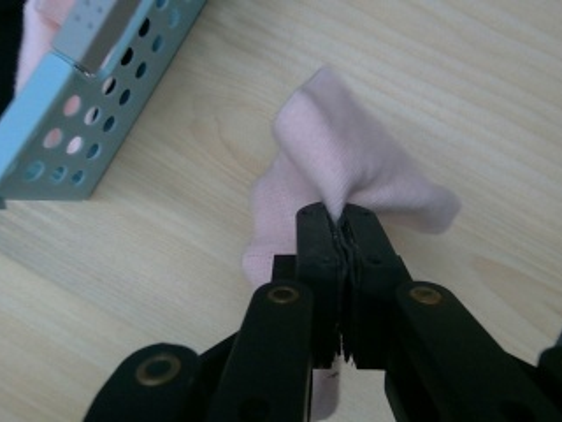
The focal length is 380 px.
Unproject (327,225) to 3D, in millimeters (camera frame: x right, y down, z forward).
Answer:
(12, 4, 97)

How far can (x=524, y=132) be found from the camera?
7.61 inches

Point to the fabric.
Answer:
(341, 166)

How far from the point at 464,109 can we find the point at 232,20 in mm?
132

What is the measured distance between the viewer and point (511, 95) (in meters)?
0.194

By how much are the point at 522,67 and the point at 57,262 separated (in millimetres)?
268

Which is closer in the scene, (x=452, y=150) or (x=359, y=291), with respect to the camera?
(x=359, y=291)

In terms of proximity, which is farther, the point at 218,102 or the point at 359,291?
the point at 218,102

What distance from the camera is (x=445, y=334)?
0.058 meters

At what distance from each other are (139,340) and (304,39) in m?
0.181

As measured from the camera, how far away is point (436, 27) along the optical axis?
0.651 feet

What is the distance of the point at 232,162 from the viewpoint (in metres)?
0.203

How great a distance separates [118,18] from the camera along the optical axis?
130mm

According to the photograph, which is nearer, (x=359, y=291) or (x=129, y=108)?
(x=359, y=291)

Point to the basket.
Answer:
[41, 130]

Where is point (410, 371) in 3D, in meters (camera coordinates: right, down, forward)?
(0.022, 0.028, 0.065)

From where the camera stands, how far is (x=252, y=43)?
0.205 meters

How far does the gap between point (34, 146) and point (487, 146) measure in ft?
0.675

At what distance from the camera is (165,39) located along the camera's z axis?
7.36 inches
